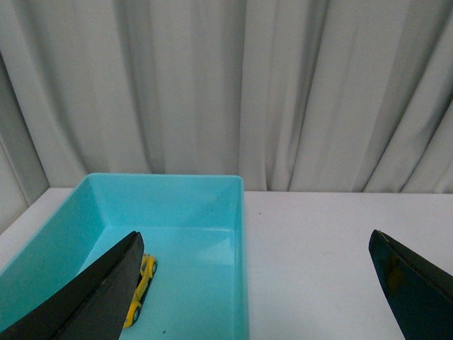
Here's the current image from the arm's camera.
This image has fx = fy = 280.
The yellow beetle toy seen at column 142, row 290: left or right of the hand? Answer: That's left.
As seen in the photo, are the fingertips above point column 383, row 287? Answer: Yes.
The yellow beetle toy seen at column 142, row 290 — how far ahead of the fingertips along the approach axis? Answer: Still 15.4 cm.
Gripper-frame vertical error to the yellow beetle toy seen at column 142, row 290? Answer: Go 23.3 cm down.
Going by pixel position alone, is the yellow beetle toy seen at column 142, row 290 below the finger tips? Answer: Yes.
